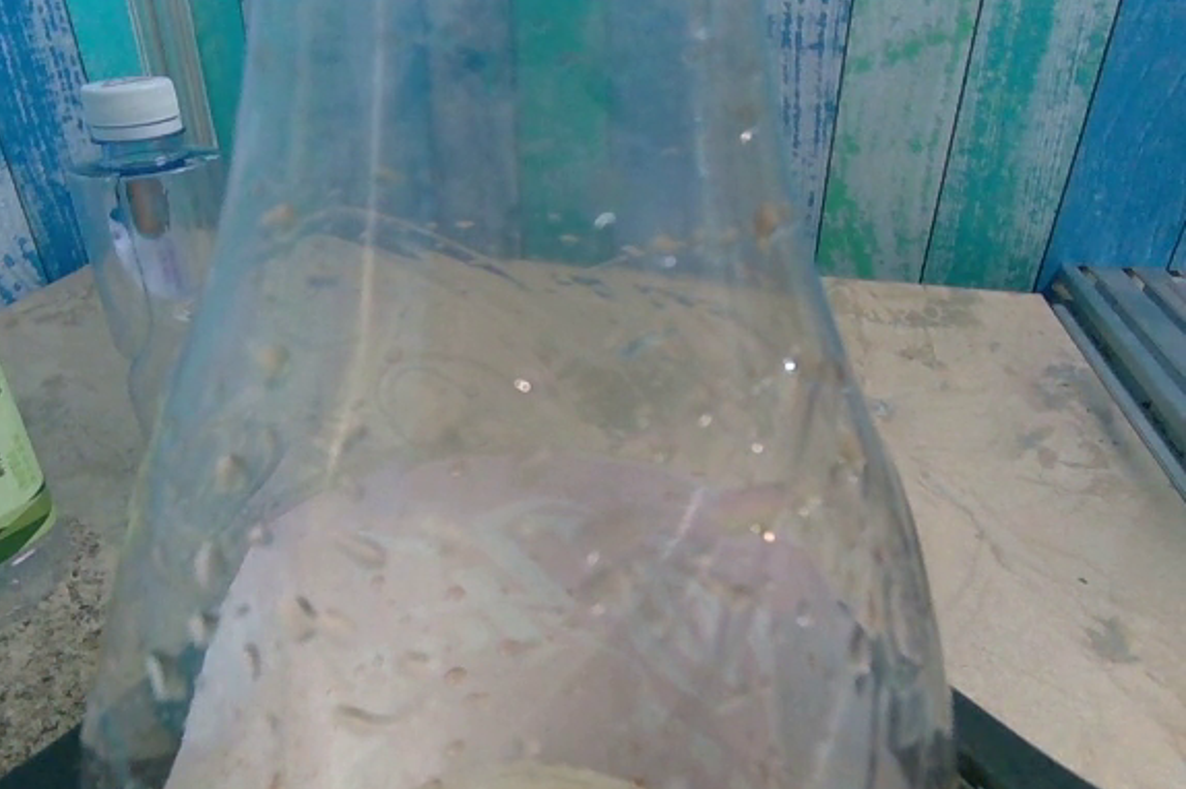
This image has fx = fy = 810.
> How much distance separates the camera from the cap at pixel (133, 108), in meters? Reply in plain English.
The cap at pixel (133, 108) lies at roughly 0.285m from the camera.
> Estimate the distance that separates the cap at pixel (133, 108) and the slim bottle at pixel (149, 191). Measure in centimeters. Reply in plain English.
The Euclidean distance from the cap at pixel (133, 108) to the slim bottle at pixel (149, 191) measures 2.9cm.
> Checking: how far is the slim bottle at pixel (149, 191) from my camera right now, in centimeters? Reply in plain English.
The camera is separated from the slim bottle at pixel (149, 191) by 29.7cm.
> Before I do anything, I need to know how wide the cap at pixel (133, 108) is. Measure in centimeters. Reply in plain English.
To fit around the cap at pixel (133, 108), the fingers should spread 2.1cm.
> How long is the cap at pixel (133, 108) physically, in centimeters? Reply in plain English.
The estimate for the length of the cap at pixel (133, 108) is 3.1cm.
